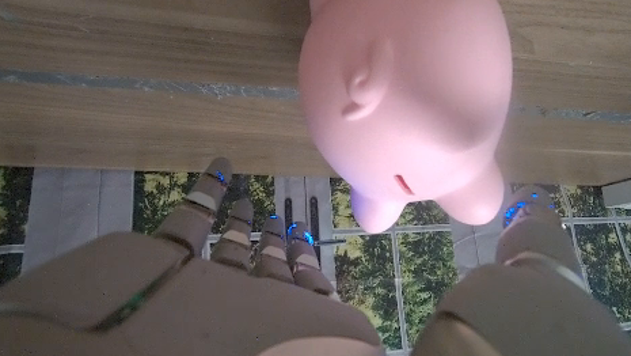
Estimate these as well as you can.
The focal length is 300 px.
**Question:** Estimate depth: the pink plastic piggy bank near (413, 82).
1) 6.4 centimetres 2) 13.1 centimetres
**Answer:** 2)

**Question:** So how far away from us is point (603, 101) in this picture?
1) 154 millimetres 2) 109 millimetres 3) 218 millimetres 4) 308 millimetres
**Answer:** 4)

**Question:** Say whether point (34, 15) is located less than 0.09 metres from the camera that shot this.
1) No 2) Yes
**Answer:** 1)

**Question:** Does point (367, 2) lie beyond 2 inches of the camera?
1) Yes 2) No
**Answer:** 1)

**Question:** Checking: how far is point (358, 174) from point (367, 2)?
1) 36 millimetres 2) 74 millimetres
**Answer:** 2)

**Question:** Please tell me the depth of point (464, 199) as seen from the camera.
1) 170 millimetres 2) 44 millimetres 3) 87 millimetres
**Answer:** 1)

